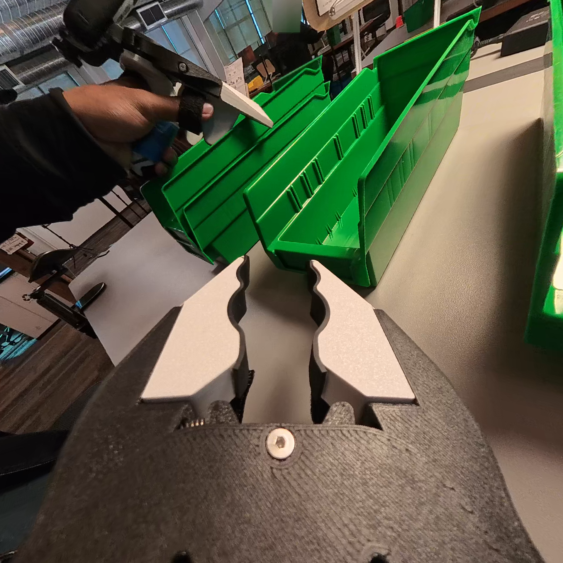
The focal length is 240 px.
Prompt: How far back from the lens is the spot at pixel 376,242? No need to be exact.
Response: 17 cm.

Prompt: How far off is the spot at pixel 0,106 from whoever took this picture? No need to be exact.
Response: 21 cm.

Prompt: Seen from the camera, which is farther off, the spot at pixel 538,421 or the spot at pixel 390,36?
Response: The spot at pixel 390,36.

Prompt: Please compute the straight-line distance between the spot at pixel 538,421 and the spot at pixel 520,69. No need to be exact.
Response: 45 cm.

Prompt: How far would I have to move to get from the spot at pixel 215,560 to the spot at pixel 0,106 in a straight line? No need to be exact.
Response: 36 cm.

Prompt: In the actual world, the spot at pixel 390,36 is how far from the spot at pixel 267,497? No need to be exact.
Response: 246 cm.

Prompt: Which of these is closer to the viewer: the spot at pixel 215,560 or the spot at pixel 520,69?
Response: The spot at pixel 215,560.

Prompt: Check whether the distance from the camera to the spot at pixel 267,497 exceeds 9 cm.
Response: No.

